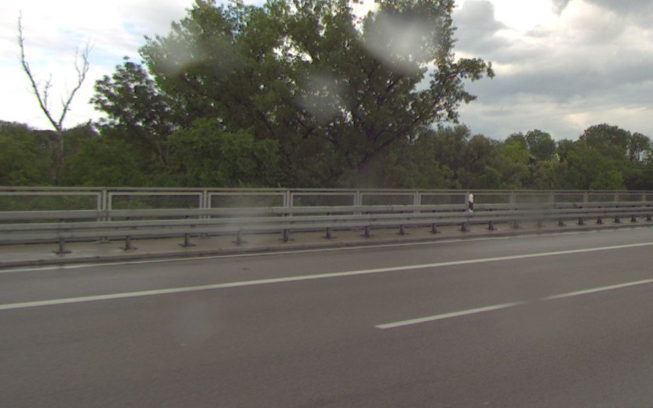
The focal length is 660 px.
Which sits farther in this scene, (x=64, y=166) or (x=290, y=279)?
(x=64, y=166)

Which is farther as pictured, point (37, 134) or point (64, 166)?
point (64, 166)

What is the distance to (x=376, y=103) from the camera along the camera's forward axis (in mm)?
35217

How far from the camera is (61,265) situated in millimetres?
13185

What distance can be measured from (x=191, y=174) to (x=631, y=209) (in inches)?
741

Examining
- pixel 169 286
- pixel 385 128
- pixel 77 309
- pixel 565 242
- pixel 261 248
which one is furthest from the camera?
pixel 385 128

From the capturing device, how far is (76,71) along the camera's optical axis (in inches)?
1737

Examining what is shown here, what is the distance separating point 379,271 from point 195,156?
19.2 m

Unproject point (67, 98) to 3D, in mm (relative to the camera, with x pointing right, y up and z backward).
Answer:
(-16029, 6345, -43285)

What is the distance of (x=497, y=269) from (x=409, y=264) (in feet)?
5.72

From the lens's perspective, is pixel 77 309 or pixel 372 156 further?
pixel 372 156

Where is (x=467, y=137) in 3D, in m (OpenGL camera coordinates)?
(13.13, 5.96, -60.73)

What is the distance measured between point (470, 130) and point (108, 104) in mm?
31684

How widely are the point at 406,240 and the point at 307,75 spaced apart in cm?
1509

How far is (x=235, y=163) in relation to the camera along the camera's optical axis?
29.4 meters

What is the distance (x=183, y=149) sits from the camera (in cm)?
2922

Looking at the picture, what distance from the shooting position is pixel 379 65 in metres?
32.0

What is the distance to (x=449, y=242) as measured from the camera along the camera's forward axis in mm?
17804

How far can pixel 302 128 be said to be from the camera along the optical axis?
38.9 metres

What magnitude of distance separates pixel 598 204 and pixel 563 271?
49.7 feet

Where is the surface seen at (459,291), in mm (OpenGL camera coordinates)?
(1918, -1210, -9457)

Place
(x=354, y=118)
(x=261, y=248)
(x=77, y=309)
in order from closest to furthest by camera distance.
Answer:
1. (x=77, y=309)
2. (x=261, y=248)
3. (x=354, y=118)

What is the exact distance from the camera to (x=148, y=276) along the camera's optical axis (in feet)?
37.2
